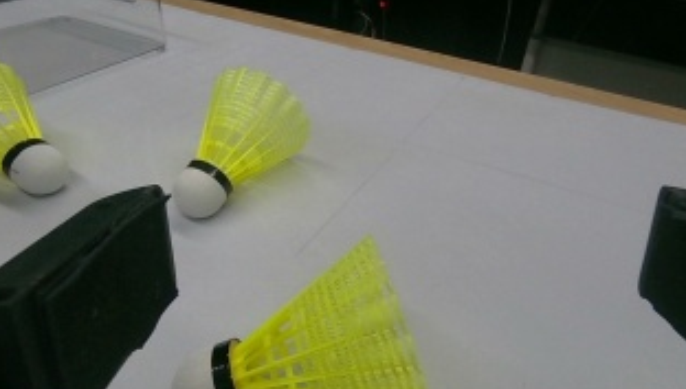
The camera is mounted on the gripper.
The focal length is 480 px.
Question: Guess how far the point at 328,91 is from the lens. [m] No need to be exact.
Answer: 0.39

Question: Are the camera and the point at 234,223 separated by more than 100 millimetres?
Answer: Yes

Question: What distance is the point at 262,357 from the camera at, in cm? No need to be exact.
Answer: 15

